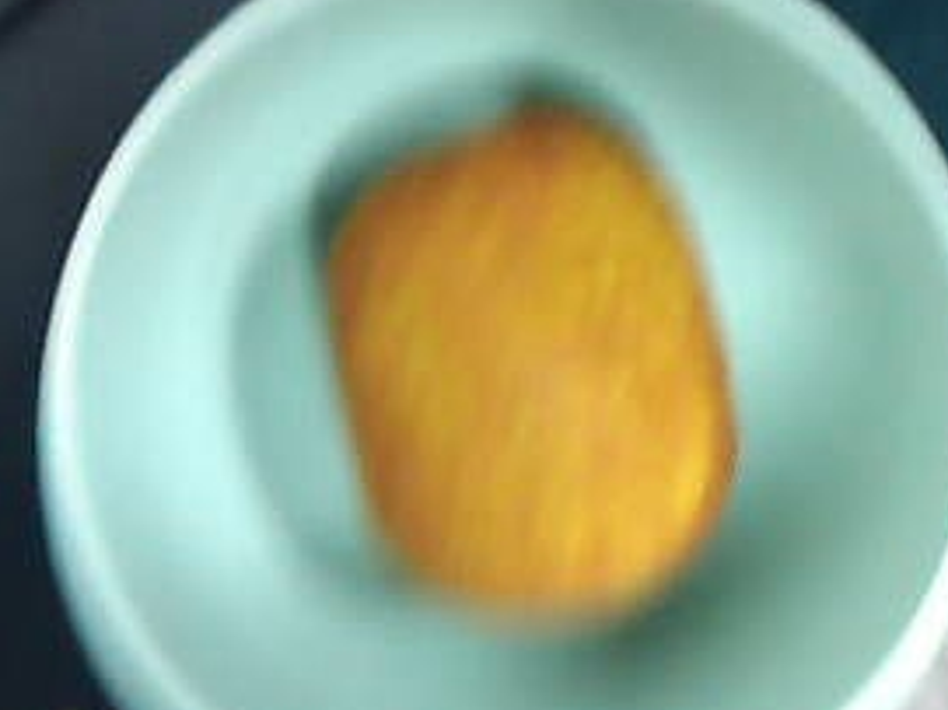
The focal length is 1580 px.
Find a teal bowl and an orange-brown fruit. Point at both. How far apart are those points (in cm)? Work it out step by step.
Teal bowl: pixel (215, 687), depth: about 21.1 cm
Orange-brown fruit: pixel (526, 407), depth: about 21.5 cm
Offset across the image: about 5.5 cm
Depth offset = 21.5 - 21.1 = 0.4 cm
Total distance = sqrt(offset across the image^2 + depth offset^2) = sqrt(5.5^2 + 0.4^2) = 5.5 cm
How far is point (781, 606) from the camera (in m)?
0.23
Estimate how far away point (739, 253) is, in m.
0.24
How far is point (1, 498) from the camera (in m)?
0.26
